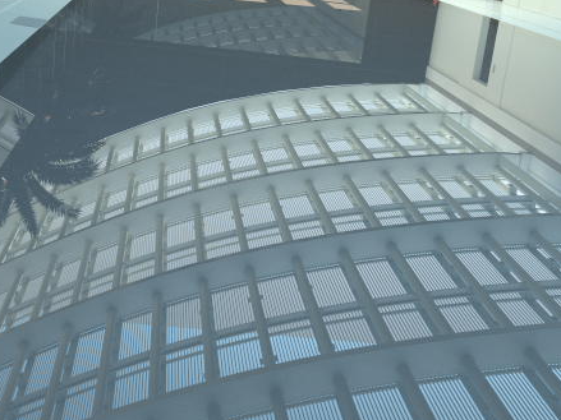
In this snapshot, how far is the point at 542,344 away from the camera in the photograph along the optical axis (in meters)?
4.28

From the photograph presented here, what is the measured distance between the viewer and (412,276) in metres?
4.96

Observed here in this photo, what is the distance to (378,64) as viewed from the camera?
43.9 ft

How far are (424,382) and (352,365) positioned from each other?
0.84 ft

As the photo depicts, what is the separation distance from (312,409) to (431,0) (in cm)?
2772

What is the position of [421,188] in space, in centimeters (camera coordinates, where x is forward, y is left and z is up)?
(683, -85, 12)

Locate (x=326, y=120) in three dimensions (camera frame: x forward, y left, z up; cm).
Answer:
(890, -36, 69)

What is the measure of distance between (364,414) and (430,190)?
3507 mm

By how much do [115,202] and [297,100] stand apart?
4.38m

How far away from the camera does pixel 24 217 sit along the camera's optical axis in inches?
202

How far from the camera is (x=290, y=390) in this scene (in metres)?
3.54

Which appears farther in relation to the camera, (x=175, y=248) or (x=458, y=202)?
(x=458, y=202)

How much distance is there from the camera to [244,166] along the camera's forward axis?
6824 millimetres

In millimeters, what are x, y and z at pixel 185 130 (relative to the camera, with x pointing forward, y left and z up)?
(7743, 651, 534)

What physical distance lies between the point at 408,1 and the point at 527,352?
81.1 ft

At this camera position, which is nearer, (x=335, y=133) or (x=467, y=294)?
(x=467, y=294)

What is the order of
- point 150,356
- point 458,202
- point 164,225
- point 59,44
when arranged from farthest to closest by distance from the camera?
point 59,44 → point 458,202 → point 164,225 → point 150,356

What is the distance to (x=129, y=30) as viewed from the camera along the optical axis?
13820 millimetres

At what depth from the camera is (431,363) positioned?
3.93 meters

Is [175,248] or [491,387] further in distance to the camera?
[175,248]

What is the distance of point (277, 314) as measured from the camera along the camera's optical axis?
424 centimetres

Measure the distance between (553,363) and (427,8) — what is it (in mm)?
23000

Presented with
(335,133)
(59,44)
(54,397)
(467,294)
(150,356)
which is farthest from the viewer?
(59,44)
